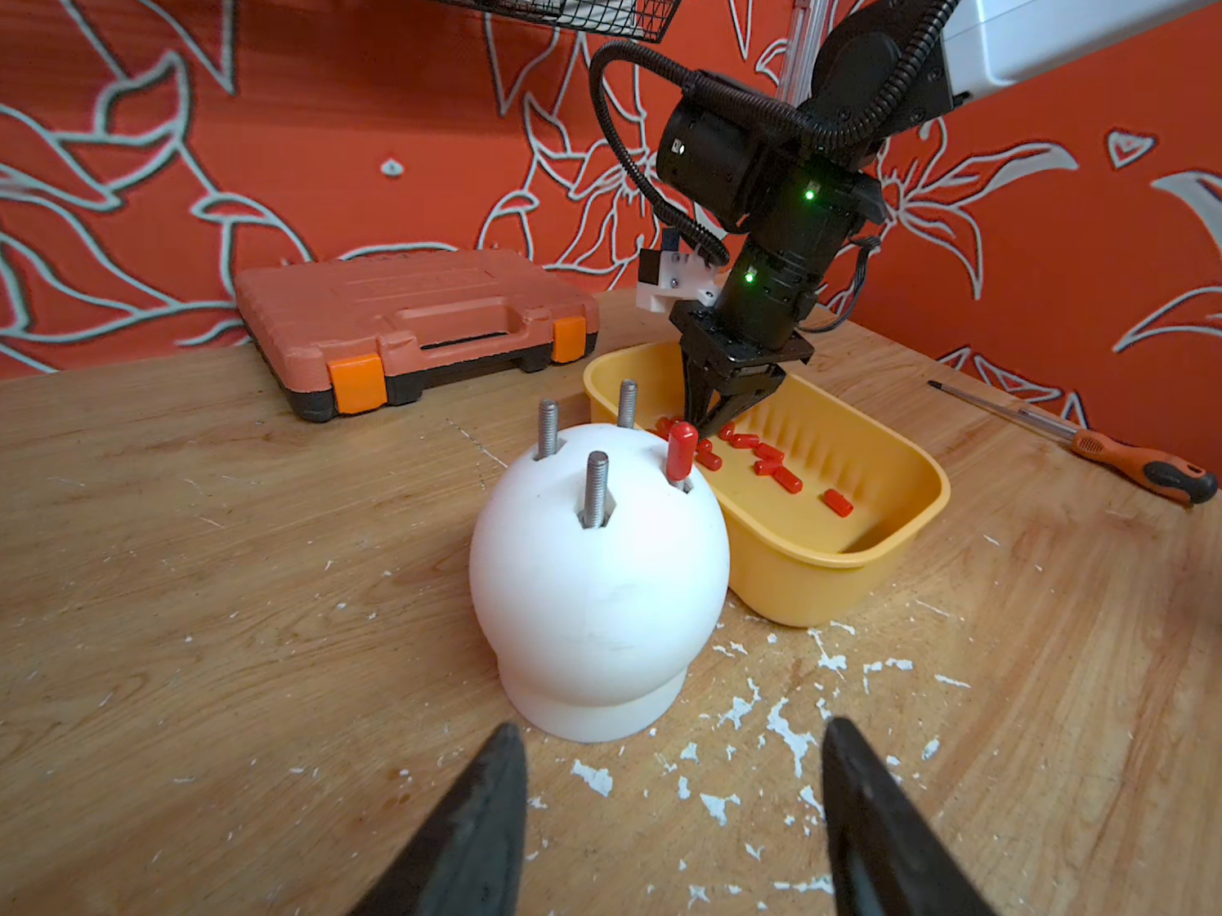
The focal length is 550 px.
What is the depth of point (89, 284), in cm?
42.8
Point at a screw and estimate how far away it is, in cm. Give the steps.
Location: (592, 517)
Edges: (591, 528), (600, 451)
Apparent span = √((600 − 591)² + (528 − 451)²) = 78 px
Physical span ≈ 2.9 cm
Depth = focal length × physical span / apparent span = 550 × 2.9 / 78 = 20.4 cm
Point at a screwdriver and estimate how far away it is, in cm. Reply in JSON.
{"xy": [1153, 469], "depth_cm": 50.0}
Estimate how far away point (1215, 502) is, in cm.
50.6
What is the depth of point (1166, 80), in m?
0.559
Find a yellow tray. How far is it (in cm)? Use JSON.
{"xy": [810, 561], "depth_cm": 27.3}
